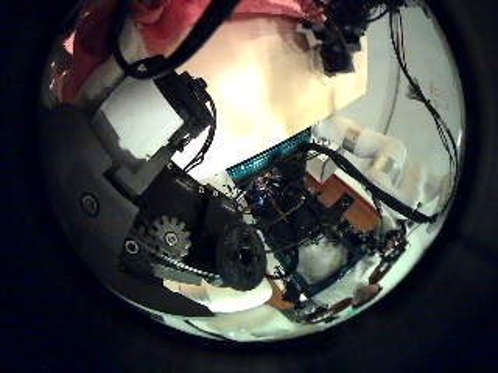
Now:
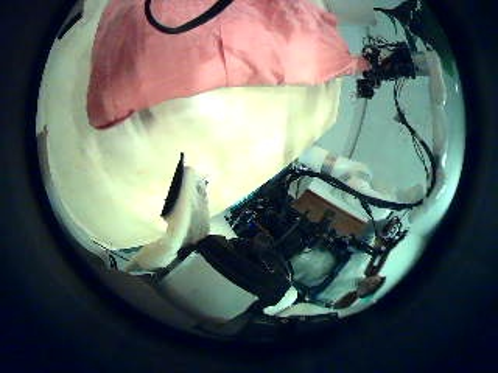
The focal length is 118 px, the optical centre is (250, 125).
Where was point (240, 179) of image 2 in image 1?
[230, 135]
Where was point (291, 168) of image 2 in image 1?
[309, 140]
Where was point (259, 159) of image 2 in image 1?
[253, 113]
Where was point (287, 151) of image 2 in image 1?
[295, 112]
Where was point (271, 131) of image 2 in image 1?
[266, 79]
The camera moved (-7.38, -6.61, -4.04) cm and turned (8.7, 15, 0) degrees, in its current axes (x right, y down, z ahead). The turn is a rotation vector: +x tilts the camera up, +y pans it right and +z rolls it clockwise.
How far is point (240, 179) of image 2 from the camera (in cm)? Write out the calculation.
Match in image 1: (230, 135)
Lens distortion: small
Without the rotation = (230, 135) rotated by (-8.7, -15, 0) degrees = (195, 155)
Disparity in x = 195 − 240 = -45 px
Pixels from centre = 195 − 250 = -55 px
Depth = (focal length × move right − pixels from centre × move ahead) / disparity = (118 × (-7.38) − (-55) × (-4.04)) / (-45) = (-870.84 − 222.2) / (-45) = -1093.04 / (-45) = 24.3 cm
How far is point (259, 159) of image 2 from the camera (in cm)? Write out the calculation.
Match in image 1: (253, 113)
Lens distortion: small
Without the rotation = (253, 113) rotated by (-8.7, -15, 0) degrees = (222, 131)
Disparity in x = 222 − 259 = -37 px
Pixels from centre = 222 − 250 = -28 px
Depth = (focal length × move right − pixels from centre × move ahead) / disparity = (118 × (-7.38) − (-28) × (-4.04)) / (-37) = (-870.84 − 113.12) / (-37) = -983.96 / (-37) = 26.6 cm
